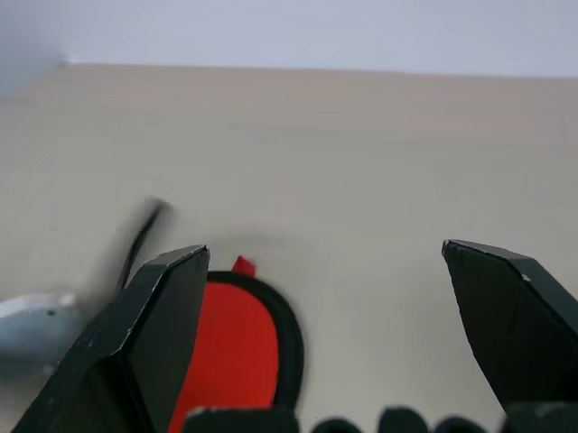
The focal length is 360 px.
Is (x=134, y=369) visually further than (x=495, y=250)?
No

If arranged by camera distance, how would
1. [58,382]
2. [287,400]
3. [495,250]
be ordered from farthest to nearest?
1. [287,400]
2. [495,250]
3. [58,382]

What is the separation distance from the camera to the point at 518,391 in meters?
0.070

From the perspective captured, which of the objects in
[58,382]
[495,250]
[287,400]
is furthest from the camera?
[287,400]

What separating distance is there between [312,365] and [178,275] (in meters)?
0.235

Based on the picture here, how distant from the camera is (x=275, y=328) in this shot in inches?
11.67

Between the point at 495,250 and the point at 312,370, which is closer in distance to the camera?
the point at 495,250

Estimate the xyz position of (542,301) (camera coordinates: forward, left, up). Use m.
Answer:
(0.065, -0.048, -0.016)

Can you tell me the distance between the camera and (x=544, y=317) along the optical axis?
6.4 cm

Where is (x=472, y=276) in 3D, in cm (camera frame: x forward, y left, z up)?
(8.8, -4.7, -1.5)

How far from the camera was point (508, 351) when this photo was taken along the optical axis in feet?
0.240

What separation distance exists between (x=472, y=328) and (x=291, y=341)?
0.221m

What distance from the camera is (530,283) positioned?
6.9cm

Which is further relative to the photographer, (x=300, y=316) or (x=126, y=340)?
(x=300, y=316)

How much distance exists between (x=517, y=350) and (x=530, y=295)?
0.012m

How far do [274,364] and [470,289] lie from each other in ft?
0.719

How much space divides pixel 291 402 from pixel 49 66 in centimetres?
90.6

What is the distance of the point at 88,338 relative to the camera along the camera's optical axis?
6.0 cm

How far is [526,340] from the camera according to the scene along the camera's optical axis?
0.068 metres

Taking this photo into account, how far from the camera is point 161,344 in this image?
6.9cm

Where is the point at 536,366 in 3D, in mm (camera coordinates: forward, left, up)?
(66, -47, -28)

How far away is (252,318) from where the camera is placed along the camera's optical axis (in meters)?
0.302
